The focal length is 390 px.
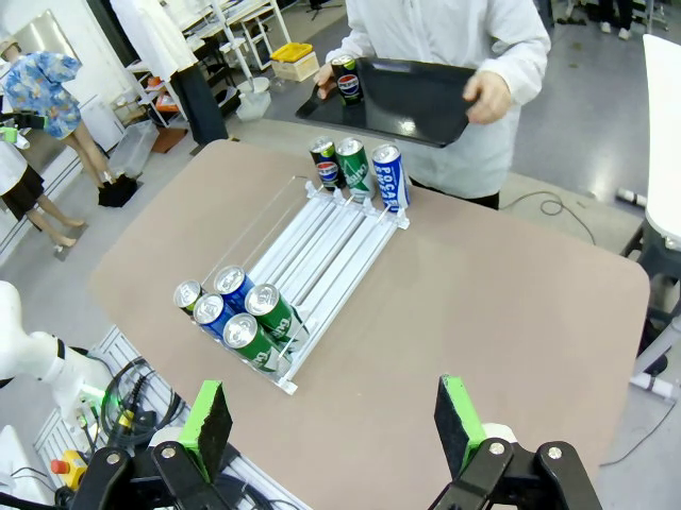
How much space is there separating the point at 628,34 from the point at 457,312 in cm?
395.2

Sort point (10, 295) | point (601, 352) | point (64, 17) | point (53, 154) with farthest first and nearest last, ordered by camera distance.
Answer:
1. point (53, 154)
2. point (64, 17)
3. point (10, 295)
4. point (601, 352)

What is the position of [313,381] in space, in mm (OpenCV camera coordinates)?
(-44, 183, 587)

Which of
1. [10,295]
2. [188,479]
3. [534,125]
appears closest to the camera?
[188,479]

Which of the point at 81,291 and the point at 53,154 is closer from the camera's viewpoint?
the point at 81,291

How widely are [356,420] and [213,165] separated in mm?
806

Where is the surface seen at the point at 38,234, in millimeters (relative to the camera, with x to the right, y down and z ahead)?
(-3104, -321, 3077)

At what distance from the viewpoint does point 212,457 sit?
0.10m

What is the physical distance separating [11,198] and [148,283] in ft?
7.67

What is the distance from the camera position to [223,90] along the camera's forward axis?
9.784 ft

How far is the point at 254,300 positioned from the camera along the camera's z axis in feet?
1.72

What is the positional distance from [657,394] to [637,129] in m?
1.73

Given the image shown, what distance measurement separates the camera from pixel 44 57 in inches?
67.70

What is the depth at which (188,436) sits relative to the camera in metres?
0.10

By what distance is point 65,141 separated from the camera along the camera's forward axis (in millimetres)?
2288

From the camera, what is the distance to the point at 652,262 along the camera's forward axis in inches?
40.86

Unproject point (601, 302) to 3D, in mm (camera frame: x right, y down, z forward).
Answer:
(421, 60, 523)

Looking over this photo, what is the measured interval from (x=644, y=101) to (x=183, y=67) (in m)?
3.11

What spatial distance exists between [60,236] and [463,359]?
3226mm

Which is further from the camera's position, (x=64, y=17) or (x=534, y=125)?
(x=64, y=17)

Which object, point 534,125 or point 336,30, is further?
point 336,30

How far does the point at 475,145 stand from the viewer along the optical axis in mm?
796

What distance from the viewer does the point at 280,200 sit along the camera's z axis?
33.49 inches
